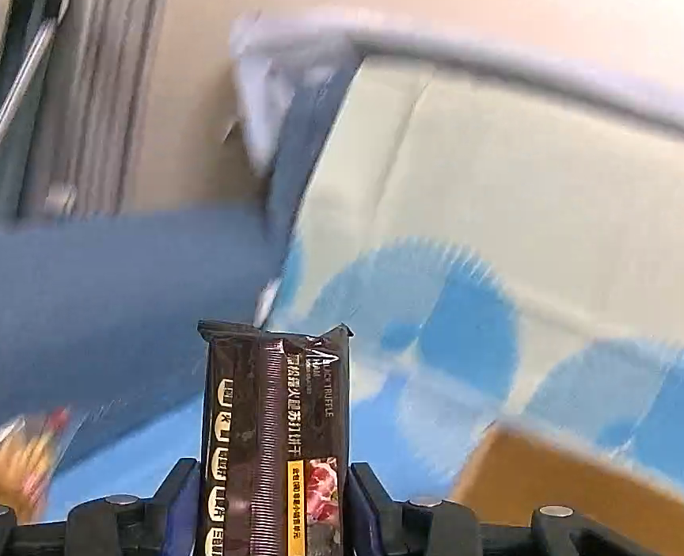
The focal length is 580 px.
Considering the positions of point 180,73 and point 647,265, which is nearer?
point 647,265

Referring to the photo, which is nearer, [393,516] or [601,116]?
[393,516]

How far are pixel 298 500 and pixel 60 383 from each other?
38.1 cm

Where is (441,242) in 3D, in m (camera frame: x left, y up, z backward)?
(-0.124, 0.045, -0.729)

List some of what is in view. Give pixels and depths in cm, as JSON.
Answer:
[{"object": "box", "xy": [598, 502], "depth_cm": 42.1}, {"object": "dark brown snack bar", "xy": [273, 439], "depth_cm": 11.9}]

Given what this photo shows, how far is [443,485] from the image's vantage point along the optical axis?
0.57 meters

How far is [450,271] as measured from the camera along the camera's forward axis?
72.3cm

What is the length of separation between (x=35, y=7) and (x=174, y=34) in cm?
34.0

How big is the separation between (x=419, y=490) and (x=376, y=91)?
0.50m

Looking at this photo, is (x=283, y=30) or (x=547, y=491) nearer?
(x=547, y=491)

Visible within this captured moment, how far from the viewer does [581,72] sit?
696 mm

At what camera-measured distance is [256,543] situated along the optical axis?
0.336 feet

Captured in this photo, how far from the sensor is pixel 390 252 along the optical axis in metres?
0.74

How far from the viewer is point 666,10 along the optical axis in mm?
745

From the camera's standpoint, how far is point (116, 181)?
3.598 feet

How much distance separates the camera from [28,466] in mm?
176

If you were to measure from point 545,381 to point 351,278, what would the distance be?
27.6 cm

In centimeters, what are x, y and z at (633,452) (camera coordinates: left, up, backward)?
(-36.6, -20.4, -64.4)
